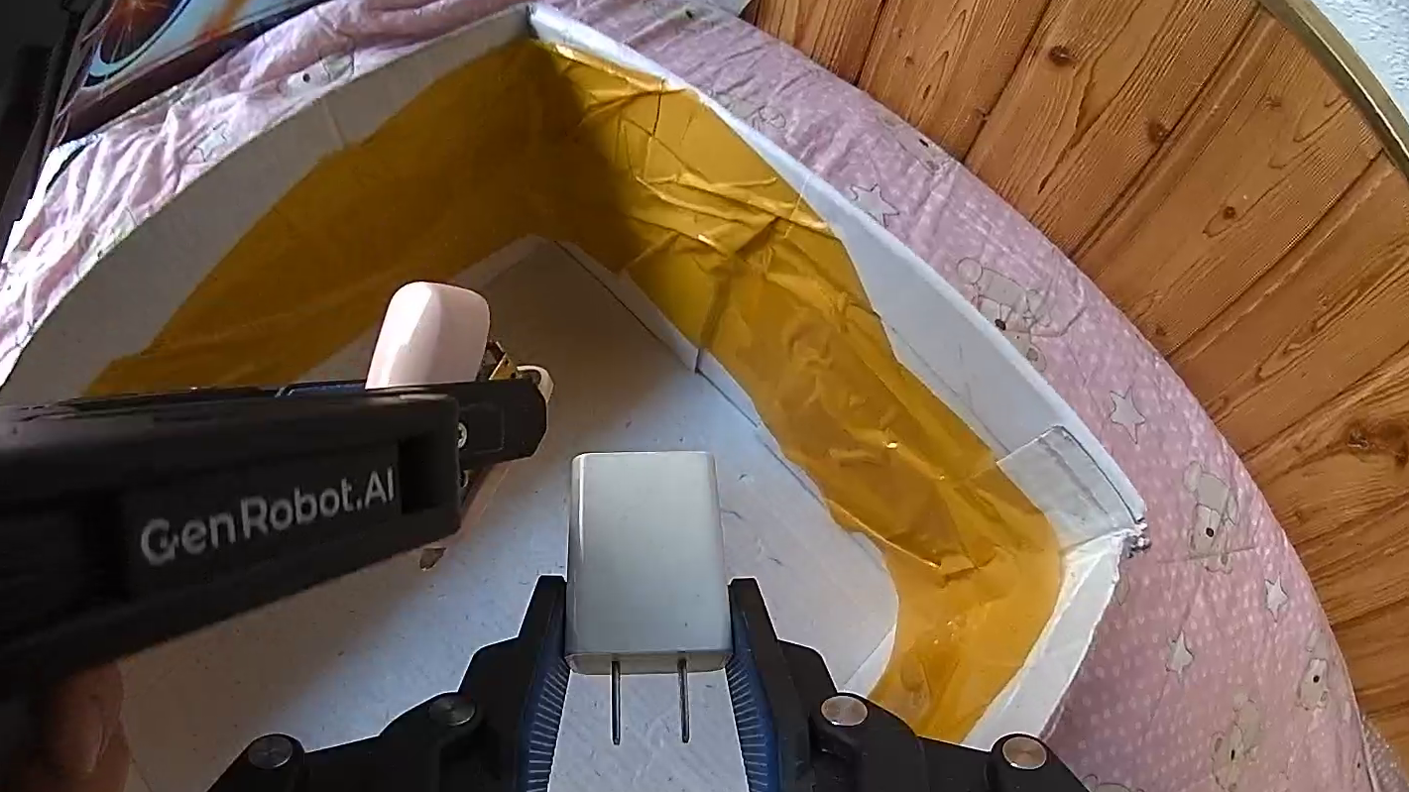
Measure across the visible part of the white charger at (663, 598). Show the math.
Real size ≈ 3.0 cm
Edge pixels: (567, 598), (727, 598)
Size in pixels = 727 − 567 = 160 px
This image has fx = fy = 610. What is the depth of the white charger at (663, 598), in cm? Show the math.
Depth = focal length × real size / size in pixels = 610 × 3.0 / 160 = 11.4 cm
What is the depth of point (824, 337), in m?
0.164
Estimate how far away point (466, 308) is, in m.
0.134
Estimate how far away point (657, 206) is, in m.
0.180
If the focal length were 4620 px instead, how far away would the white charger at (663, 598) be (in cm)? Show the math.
Depth = focal length × real size / size in pixels = 4620 × 3.0 / 160 = 86.6 cm
